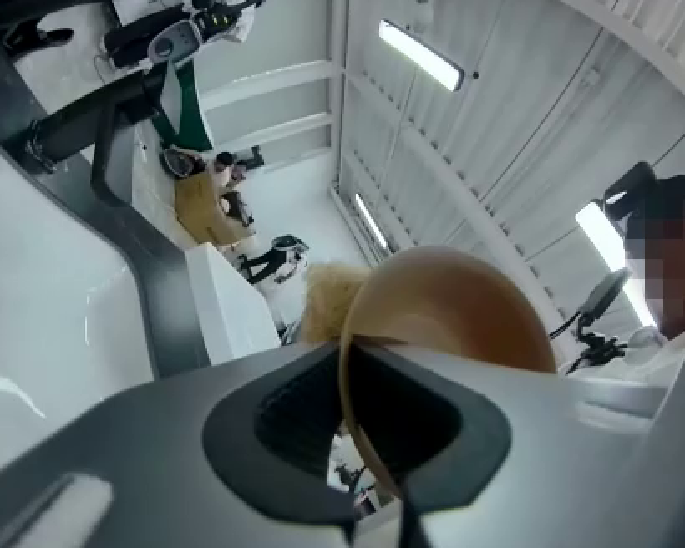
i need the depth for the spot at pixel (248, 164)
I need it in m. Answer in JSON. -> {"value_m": 4.00}
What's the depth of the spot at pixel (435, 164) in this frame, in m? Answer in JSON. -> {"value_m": 2.43}
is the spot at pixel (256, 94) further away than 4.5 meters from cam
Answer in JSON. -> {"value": false}
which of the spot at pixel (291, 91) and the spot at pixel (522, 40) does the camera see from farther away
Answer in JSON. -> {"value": "spot at pixel (291, 91)"}
